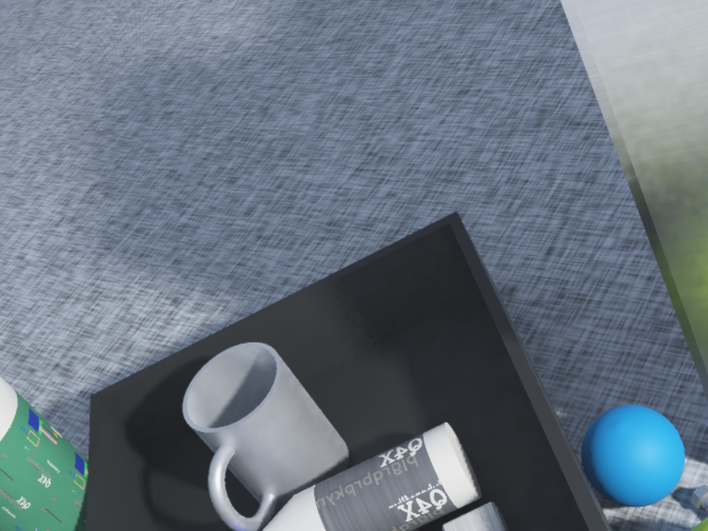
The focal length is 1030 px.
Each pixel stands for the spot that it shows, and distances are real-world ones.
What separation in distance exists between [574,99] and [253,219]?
1.031ft

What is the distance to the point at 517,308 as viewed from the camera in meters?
0.740

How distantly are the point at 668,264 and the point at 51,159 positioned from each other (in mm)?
955

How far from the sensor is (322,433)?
67.7cm

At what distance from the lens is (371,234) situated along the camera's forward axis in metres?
0.878

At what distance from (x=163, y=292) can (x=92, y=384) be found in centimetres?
10.7

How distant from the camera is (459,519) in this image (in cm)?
60.9

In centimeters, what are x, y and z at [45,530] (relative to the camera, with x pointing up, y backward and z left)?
(-17.3, -68.0, 20.1)

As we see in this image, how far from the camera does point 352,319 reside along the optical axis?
756 millimetres

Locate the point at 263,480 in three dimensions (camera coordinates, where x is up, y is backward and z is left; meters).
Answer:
(-0.138, -0.663, 0.058)

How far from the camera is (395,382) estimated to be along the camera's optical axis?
2.422 ft

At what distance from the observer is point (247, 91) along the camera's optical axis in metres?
1.166

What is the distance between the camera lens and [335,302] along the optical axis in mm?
744

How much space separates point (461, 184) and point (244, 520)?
0.357m

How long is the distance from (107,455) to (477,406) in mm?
259

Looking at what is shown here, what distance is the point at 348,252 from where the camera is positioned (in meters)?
0.875

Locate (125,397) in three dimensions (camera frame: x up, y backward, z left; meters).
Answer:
(-0.097, -0.761, 0.167)
